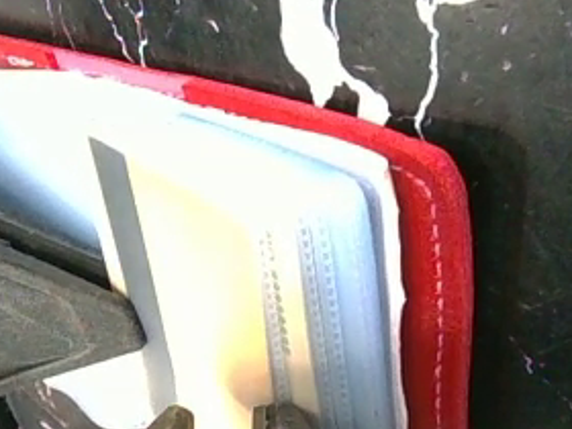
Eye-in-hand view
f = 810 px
Find which of the surface at <43, 340> and the surface at <354, 60> lies farther from the camera. Reply in plain English. Answer: In terms of distance to the camera, between the surface at <43, 340> and the surface at <354, 60> the larger belongs to the surface at <43, 340>.
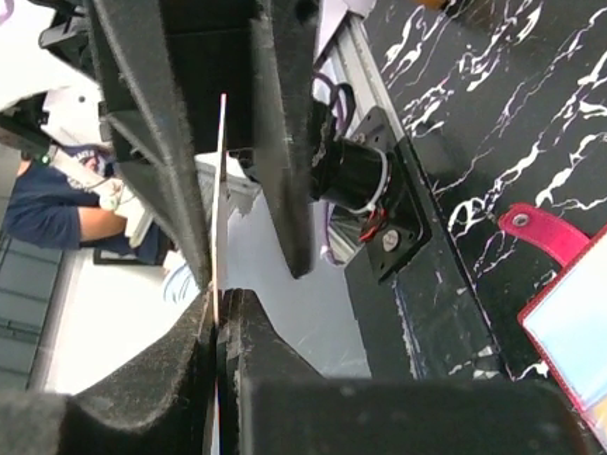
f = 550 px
Find which of the surface at <131, 207> and the surface at <596, 287> lies farther from the camera. Reply in plain English. Answer: In terms of distance to the camera, between the surface at <131, 207> and the surface at <596, 287> the larger belongs to the surface at <131, 207>.
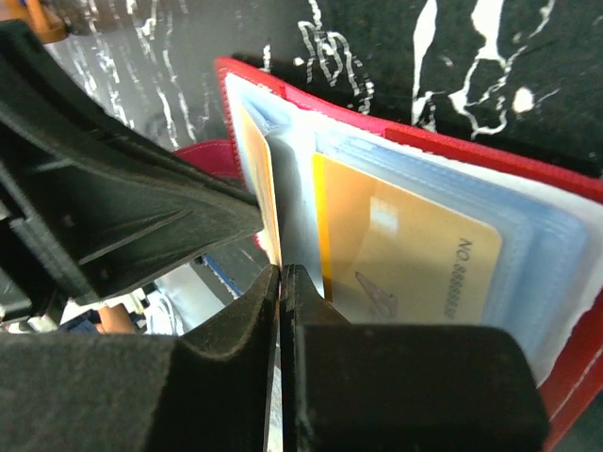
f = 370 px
Find which of the surface at <345, 234> and the surface at <428, 266> lies farther from the camera. Reply in plain English. Answer: In terms of distance to the camera, between the surface at <345, 234> and the surface at <428, 266> the larger belongs to the surface at <345, 234>.
